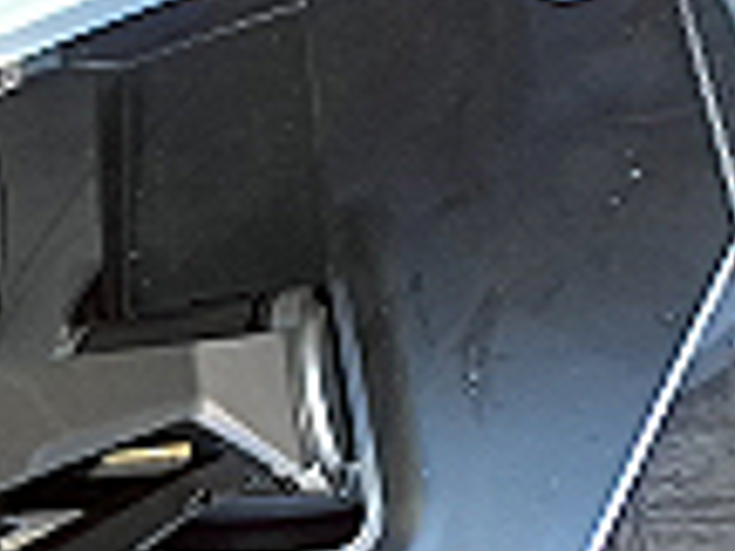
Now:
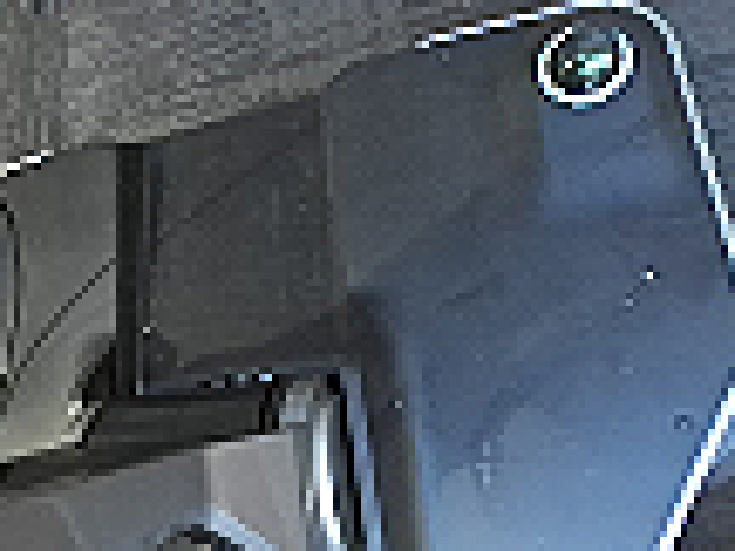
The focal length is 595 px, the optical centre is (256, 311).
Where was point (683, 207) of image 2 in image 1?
[670, 99]
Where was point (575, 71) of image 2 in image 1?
out of view
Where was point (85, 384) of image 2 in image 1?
[71, 311]
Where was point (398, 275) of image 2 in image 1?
[383, 185]
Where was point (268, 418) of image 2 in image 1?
[256, 326]
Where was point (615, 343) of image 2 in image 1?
[602, 242]
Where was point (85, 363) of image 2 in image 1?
[71, 290]
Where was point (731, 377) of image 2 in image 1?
[715, 269]
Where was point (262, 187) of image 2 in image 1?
[244, 105]
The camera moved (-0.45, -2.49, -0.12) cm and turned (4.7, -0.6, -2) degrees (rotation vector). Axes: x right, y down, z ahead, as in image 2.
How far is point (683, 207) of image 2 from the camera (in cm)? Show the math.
In image 1: (670, 99)
Lens distortion: small
With the camera's turn undone = (670, 99) rotated by (-4.7, 0.6, 2) degrees = (675, 165)
Shift in y = 165 - 207 = -42 px
Pixels from centre = 165 - 311 = -146 px
Depth = (focal length · move down - pixels from centre · move ahead) / shift = (595 · (-2.49) - (-146) · (-0.12)) / (-42) = (-1481.55 - 17.52) / (-42) = -1499.07 / (-42) = 35.7 cm
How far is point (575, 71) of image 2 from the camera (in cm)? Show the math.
In image 1: out of view, so can't triangulate
Depth by eye ≈ 38.5 cm
